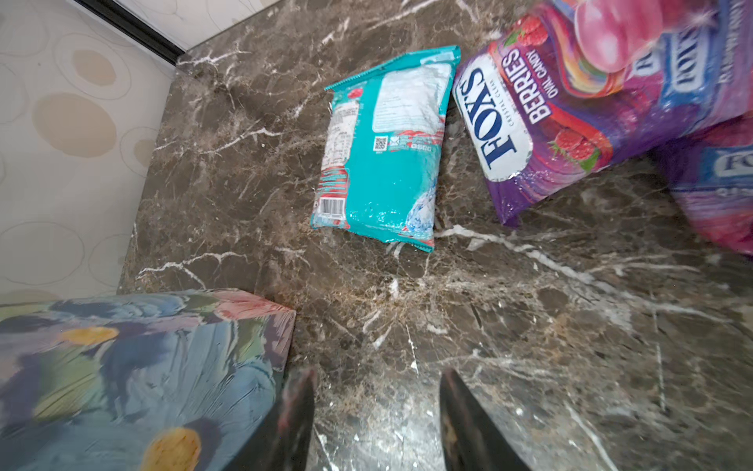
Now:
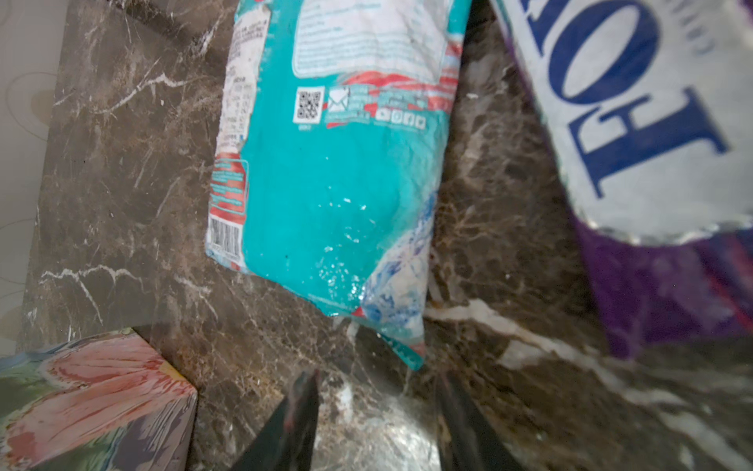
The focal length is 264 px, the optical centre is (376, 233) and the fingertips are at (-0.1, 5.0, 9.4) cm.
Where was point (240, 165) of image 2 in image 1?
[344, 171]
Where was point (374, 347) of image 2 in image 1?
[409, 257]
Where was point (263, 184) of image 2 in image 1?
[358, 178]
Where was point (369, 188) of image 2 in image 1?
[409, 175]
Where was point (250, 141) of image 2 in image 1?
[350, 159]
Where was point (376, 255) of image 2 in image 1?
[412, 202]
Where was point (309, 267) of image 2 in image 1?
[381, 212]
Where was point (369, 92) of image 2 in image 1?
[408, 137]
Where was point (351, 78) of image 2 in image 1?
[400, 132]
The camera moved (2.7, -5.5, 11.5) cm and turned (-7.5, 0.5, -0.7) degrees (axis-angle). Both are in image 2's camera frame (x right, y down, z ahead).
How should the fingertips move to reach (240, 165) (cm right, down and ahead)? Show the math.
Match in image 1: (344, 171)
Lens distortion: small
Corrected for the turn = (344, 171) rotated by (7.5, -0.5, 0.7) degrees = (341, 133)
Disparity in x = 341 - 240 = 101 px
Pixels from centre = 341 - 376 = -35 px
Depth = (focal length * move right - pixels from centre * move ahead) / disparity = (264 * 2.7 - (-35) * 11.5) / 101 = (712.8 - (-402.5)) / 101 = 1115.3 / 101 = 11.0 cm
Right of the camera: about -5.6 cm
Down from the camera: about -2.7 cm
From the fingertips = (right, down, depth) - fingertips = (-5.6, -2.7, 11.0) - (-0.1, 5.0, 9.4) = (-5.5, -7.7, 1.6) cm
If I closed now, would that point be between the fingertips? no
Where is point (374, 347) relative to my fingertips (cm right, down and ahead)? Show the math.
Match in image 1: (409, 257)
Lens distortion: small
Corrected for the turn = (409, 257) rotated by (7.5, -0.5, 0.7) degrees = (406, 223)
Disparity in y = 223 - 347 = -124 px
Pixels from centre = 223 - 233 = -10 px
Depth = (focal length * move down - pixels from centre * move ahead) / disparity = (264 * (-5.5) - (-10) * 11.5) / (-124) = (-1452 - (-115)) / (-124) = -1337 / (-124) = 10.8 cm
Right of the camera: about -0.1 cm
Down from the camera: about 4.4 cm
From the fingertips = (right, down, depth) - fingertips = (-0.1, 4.4, 10.8) - (-0.1, 5.0, 9.4) = (0.0, -0.6, 1.4) cm
If I closed now, would that point be between the fingertips? no
